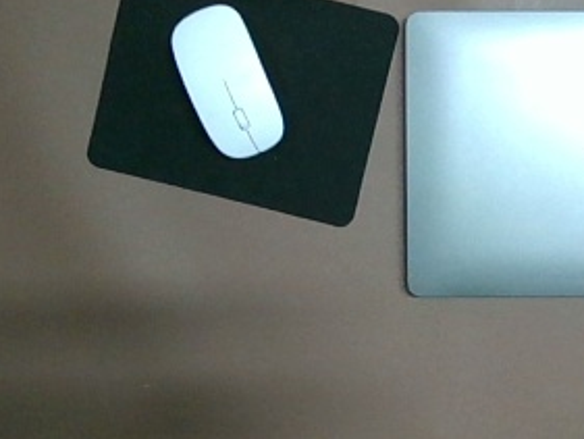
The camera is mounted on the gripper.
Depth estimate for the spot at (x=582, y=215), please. 22.6 inches.
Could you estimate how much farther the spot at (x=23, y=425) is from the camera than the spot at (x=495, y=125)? 3.5 inches.
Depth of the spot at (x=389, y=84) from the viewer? 23.5 inches.
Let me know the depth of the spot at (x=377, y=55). 23.5 inches.
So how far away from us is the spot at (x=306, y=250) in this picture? 24.4 inches.
